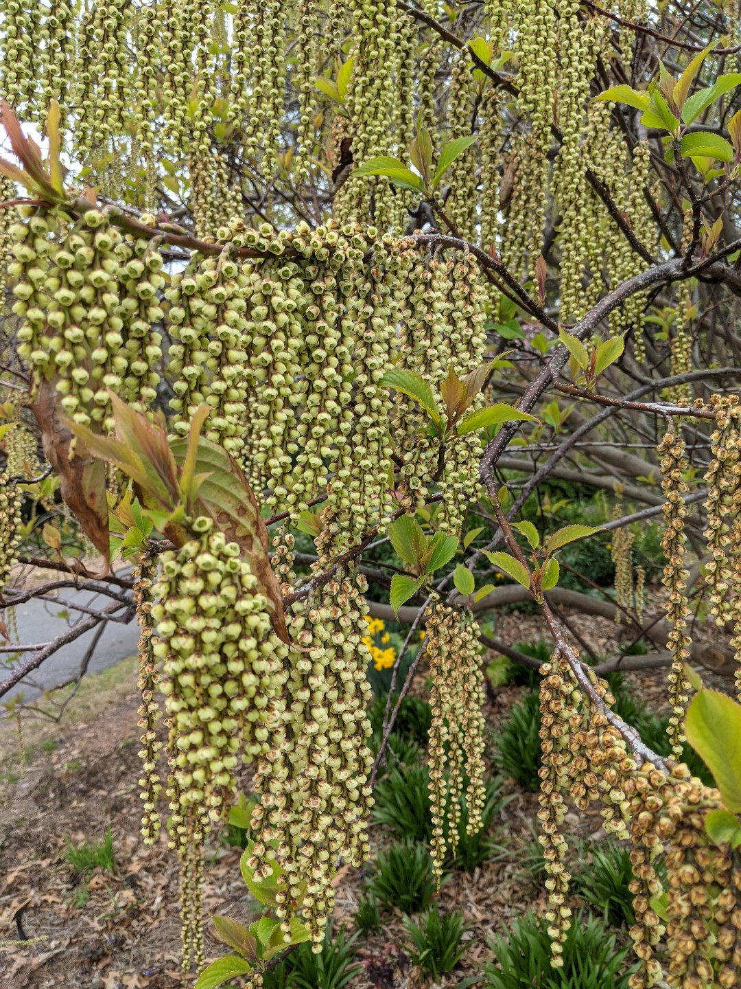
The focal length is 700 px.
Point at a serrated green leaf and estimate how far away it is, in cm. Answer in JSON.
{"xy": [493, 417], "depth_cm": 25.7}
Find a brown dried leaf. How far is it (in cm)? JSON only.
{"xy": [237, 519], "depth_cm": 18.0}
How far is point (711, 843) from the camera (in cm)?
16.8
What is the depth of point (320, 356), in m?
0.206
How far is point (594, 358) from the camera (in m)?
0.308
